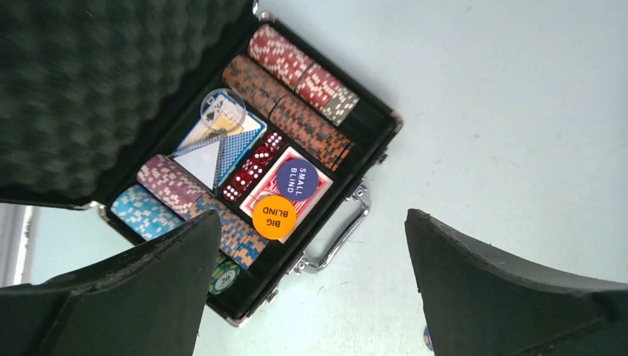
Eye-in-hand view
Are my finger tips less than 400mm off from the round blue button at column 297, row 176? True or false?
True.

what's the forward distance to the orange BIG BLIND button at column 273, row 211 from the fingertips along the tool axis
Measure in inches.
It's 4.6in.

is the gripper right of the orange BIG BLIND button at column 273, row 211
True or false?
True.

